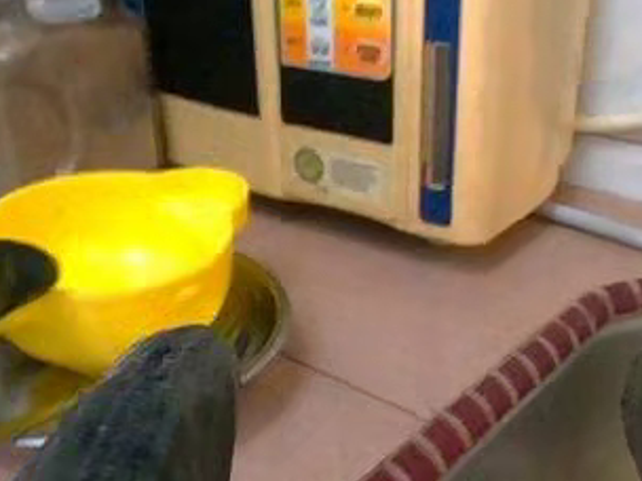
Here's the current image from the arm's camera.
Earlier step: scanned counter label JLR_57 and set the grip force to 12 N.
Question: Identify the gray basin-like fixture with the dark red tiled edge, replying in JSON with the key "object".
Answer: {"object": "sink"}

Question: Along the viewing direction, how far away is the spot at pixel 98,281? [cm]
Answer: about 37.5 cm

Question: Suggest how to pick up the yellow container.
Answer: Grip its rim gently and lift.

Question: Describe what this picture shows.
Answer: A yellow bowl rests on a metal dish on a tiled counter, with a beige appliance behind it and a sink edged in dark red tiles at the lower right.

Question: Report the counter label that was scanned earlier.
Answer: The scanned counter label was JLR_57.

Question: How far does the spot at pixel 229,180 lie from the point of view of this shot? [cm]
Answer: about 38.9 cm

